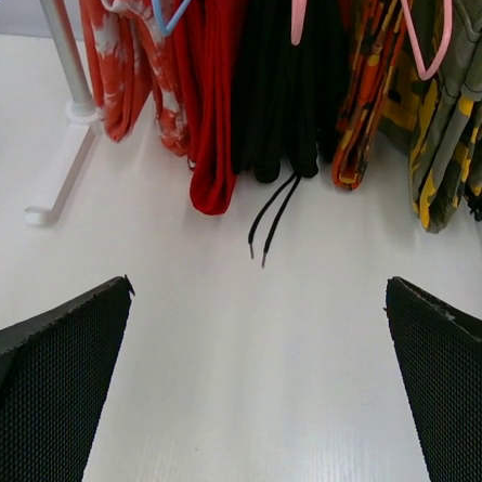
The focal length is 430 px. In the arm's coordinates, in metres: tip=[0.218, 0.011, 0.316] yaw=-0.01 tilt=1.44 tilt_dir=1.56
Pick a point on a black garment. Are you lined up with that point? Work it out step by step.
Black garment: pixel (288, 91)
Where the gripper would land if lowered straight down: (253, 416)
Gap right in the image: about 0.028 m
Gap up in the image: about 0.261 m
Image right, in the arm's axes = (cos(yaw), sin(yaw)) = (cos(-0.01), sin(-0.01)) = (1.000, -0.010)
Image up, in the arm's axes = (-sin(yaw), cos(yaw)) = (0.010, 1.000)
Move = gap right * image right + gap up * image up = 0.028 * (1.000, -0.010) + 0.261 * (0.010, 1.000) = (0.031, 0.261) m
Goal = tip + move = (0.218, 0.011) + (0.031, 0.261) = (0.249, 0.272) m
Distance to move = sqrt(0.031^2 + 0.261^2) = 0.263 m
Lined up (within 0.02 m)? 0.263 >= 0.02, so no
